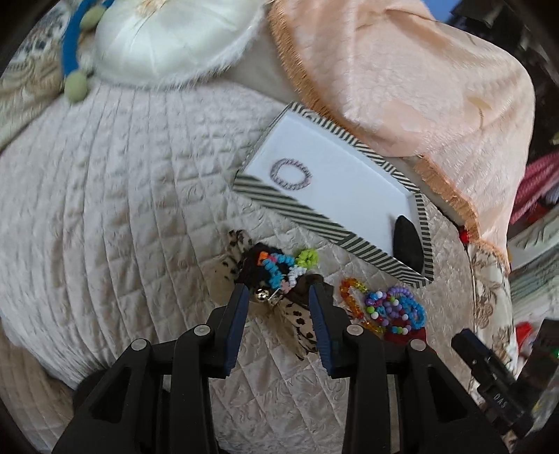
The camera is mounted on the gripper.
Query: depth of the surface at 177,146
A rough figure will do.
Result: 246 millimetres
Query: What's the depth of the surface at 298,414 in this frame? A rough figure will do.
Result: 155 millimetres
Query: how far behind the surface at 188,318, depth-wise, is the surface at 274,103? A rough figure will do.
Result: 250 millimetres
Query: Is the surface at 371,110 nearer to the camera than the surface at 363,317, or the other way round?
Result: the surface at 363,317
Query: Say the depth of the surface at 207,286. A rough figure will do.
Result: 184 millimetres
Query: Based on this photo, what's the distance between the surface at 298,414 and the surface at 274,103? A rough figure will do.
Result: 534 millimetres
Query: Between the surface at 188,318 and the surface at 363,317, what's the distance? A rough figure will do.
Result: 191 millimetres
